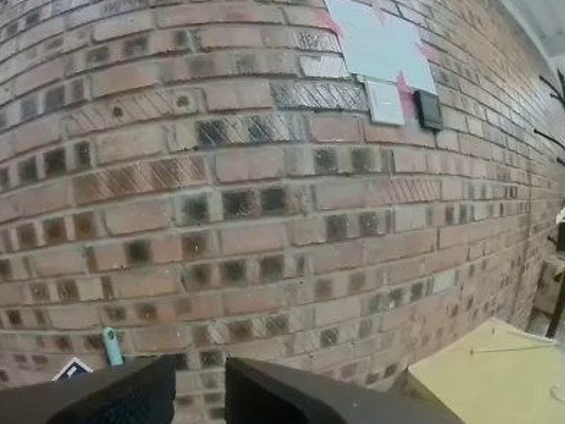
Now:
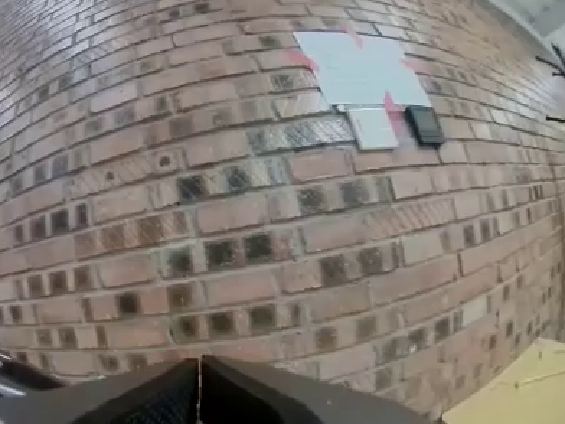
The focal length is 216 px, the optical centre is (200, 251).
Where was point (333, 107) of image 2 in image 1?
[353, 75]
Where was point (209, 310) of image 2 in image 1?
[222, 259]
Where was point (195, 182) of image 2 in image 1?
[215, 127]
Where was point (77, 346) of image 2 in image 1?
[79, 299]
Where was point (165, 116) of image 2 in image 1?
[183, 52]
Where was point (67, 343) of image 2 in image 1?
[67, 296]
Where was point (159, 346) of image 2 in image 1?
[170, 294]
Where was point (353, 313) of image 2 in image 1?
[348, 268]
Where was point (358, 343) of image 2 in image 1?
[349, 296]
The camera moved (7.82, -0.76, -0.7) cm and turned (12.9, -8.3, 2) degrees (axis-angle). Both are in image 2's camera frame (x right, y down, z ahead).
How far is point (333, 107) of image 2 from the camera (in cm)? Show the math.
Same point in image 1: (353, 75)
Lens distortion: too large to triangulate
Estimated depth ≈ 33.1 cm
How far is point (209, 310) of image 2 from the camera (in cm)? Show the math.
Same point in image 1: (222, 259)
Lens distortion: small
Corrected for the turn = (222, 259) rotated by (-12.9, 8.3, -2) degrees = (257, 309)
Disparity in x = 257 − 209 = 48 px
Pixels from centre = 257 − 200 = 57 px
Depth = (focal length × move right − pixels from centre × move ahead) ÷ disparity = (216 × 7.82 − 57 × (-0.7)) ÷ 48 = (1689.12 − (-39.9)) ÷ 48 = 1729.02 ÷ 48 = 36.0 cm
